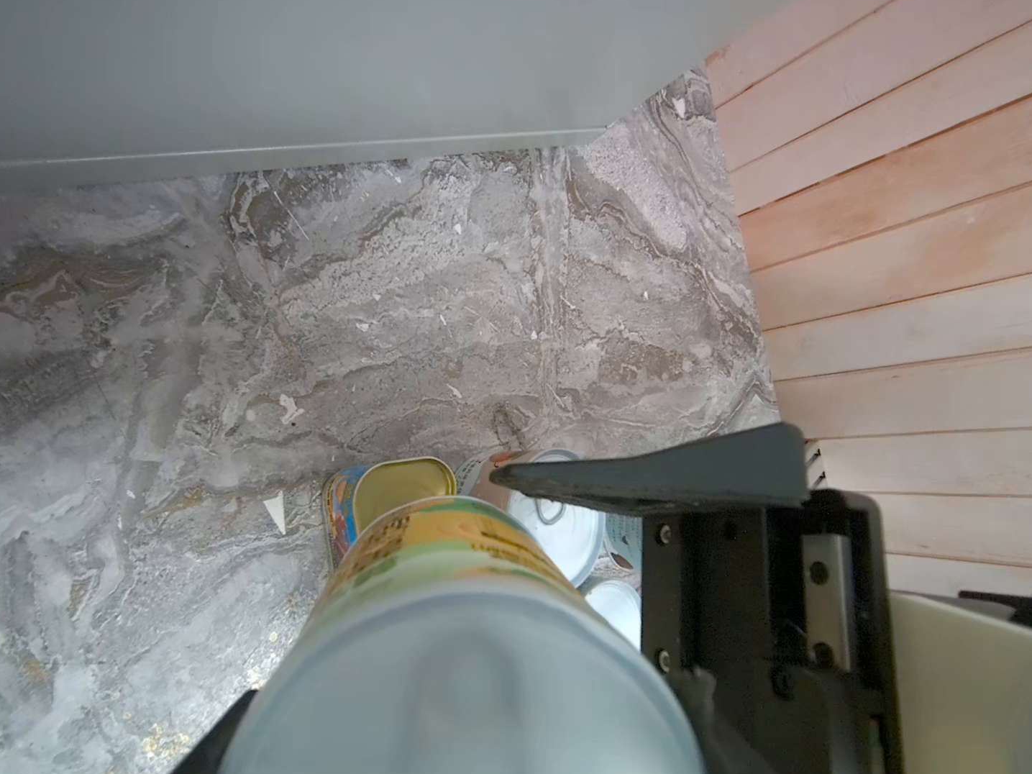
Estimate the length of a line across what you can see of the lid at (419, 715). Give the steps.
Real span: about 6.5 cm
Edges: (247, 715), (683, 715)
Span in the image = 683 - 247 = 436 px
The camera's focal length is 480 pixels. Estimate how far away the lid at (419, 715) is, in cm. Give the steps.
Distance from the camera = focal length * real span / span in the image = 480 * 6.5 / 436 = 7.2 cm
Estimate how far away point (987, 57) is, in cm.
41.5
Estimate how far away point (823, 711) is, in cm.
11.6
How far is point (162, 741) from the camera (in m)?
0.212
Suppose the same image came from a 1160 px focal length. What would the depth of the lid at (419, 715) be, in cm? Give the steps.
Distance from the camera = focal length * real span / span in the image = 1160 * 6.5 / 436 = 17.3 cm
